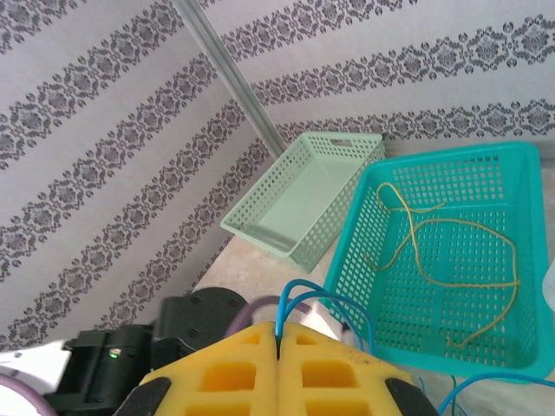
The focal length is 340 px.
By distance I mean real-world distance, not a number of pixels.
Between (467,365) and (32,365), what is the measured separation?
394 mm

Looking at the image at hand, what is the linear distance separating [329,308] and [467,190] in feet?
1.03

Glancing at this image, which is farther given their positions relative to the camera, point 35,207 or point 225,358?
point 35,207

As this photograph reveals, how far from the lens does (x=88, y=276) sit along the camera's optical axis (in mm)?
713

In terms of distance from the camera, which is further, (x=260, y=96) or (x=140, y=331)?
(x=260, y=96)

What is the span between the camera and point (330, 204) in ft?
2.14

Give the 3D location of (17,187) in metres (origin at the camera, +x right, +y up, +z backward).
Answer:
(-0.472, 0.044, -0.612)

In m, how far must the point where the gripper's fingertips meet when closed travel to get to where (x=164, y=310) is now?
0.18

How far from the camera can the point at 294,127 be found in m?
0.93

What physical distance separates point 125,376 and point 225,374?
24.3 cm

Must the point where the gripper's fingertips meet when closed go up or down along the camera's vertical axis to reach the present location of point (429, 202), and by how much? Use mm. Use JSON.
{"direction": "up", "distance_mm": 52}

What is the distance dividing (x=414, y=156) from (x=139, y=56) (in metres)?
0.60

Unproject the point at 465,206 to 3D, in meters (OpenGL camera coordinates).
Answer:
(0.323, 0.009, -0.584)

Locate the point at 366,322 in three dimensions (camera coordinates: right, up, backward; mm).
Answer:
(138, -173, -529)

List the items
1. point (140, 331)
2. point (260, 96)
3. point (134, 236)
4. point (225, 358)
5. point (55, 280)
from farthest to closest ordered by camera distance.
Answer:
1. point (260, 96)
2. point (134, 236)
3. point (55, 280)
4. point (140, 331)
5. point (225, 358)

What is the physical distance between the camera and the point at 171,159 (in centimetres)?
81.0

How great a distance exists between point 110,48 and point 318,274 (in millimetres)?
618

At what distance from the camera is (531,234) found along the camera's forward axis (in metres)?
0.40

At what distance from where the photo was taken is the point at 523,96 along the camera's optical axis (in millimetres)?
541

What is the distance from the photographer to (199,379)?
66 millimetres

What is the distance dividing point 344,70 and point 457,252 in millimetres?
415

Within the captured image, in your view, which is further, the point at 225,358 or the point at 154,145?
the point at 154,145

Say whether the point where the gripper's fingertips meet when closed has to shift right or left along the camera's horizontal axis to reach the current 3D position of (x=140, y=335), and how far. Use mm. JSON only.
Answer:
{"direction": "left", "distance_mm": 121}

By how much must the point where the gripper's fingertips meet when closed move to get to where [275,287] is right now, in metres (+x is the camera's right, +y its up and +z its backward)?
(-0.005, -0.118, -0.597)

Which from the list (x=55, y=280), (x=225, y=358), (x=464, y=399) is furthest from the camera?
(x=55, y=280)

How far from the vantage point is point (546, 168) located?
565mm

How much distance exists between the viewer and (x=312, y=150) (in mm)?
915
